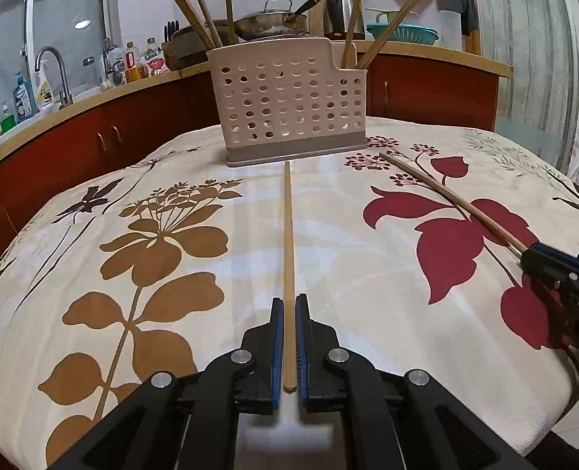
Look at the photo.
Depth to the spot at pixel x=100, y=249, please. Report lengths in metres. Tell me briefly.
Roughly 0.194 meters from the viewpoint.
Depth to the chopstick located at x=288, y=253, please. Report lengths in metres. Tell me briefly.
Roughly 0.165 meters from the viewpoint.
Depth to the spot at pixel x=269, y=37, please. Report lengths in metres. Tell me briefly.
Roughly 0.758 meters from the viewpoint.
